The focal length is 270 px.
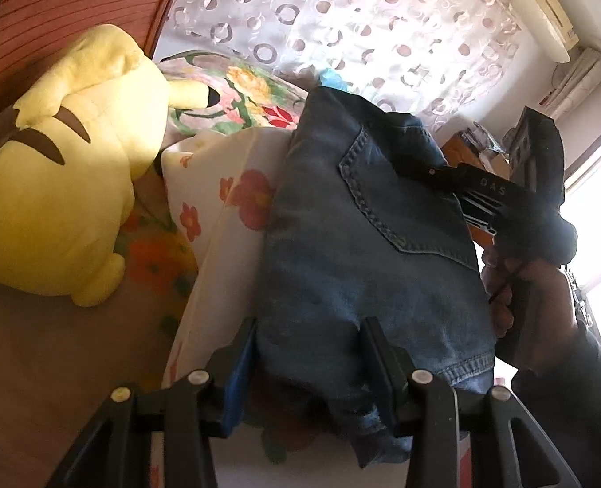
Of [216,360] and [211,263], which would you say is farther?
[211,263]

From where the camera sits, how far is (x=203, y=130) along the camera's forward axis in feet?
1.951

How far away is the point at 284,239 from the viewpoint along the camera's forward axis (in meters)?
0.138

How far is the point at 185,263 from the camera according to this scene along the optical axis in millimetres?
364

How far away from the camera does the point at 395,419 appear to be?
0.205 ft

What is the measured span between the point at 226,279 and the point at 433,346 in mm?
114

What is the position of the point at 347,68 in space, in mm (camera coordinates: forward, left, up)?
(1554, -303, 1195)

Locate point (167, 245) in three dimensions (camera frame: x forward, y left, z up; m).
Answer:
(0.361, 0.192, 0.000)

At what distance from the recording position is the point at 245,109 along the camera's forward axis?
0.795 m

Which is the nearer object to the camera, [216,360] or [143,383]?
[216,360]

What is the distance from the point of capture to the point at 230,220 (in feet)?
0.514

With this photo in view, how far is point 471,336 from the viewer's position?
0.447 feet

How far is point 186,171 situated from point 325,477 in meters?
0.353

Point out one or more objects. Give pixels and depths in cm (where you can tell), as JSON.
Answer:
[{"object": "patterned curtain", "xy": [359, 19]}, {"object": "blue jeans", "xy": [359, 245], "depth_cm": 14.8}, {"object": "yellow plush toy", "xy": [58, 174]}]

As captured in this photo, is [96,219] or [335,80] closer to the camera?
[96,219]

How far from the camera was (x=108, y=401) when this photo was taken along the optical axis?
0.059m

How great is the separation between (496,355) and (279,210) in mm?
211

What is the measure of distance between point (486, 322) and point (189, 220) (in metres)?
0.364
